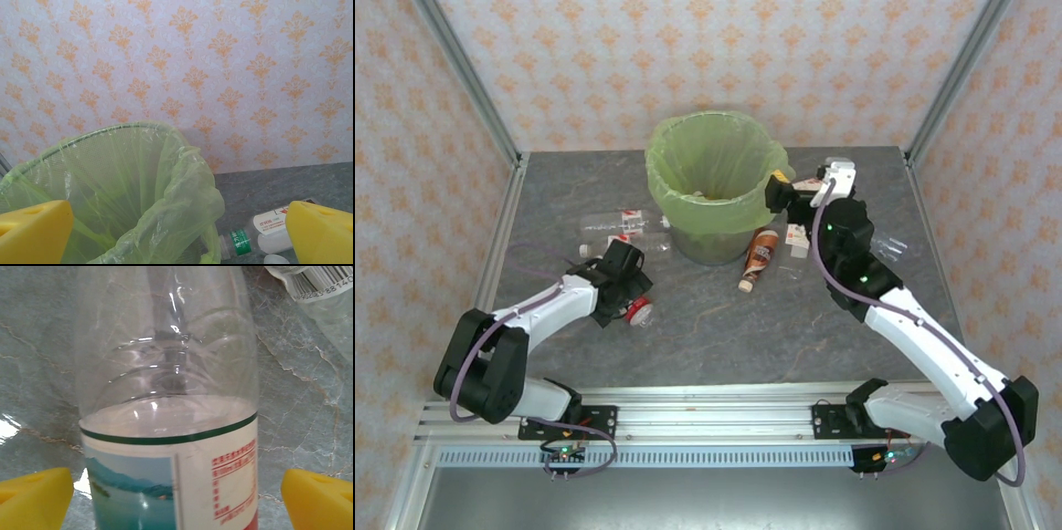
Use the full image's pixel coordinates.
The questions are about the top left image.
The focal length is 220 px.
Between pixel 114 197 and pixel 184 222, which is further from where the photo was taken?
pixel 114 197

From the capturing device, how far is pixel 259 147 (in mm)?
560

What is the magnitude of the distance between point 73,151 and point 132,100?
0.731 feet

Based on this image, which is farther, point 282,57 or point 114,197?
point 282,57

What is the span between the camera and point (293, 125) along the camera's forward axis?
0.515m

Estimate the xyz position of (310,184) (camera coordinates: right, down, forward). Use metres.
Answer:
(0.313, 0.128, 0.509)

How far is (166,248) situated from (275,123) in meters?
0.437

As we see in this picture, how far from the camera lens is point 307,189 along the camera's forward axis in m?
0.497

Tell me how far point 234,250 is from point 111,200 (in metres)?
0.244

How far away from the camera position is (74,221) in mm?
357

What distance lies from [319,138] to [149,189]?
426 mm

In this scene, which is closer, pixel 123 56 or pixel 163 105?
pixel 123 56

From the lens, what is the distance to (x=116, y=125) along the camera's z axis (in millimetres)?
373

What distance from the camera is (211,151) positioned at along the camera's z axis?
589 millimetres

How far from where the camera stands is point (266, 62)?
0.453 m

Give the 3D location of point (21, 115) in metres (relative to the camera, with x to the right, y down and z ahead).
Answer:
(-0.463, -0.044, 0.630)

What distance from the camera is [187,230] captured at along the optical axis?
181 mm

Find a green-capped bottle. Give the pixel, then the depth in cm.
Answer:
(259, 234), 37.6 cm
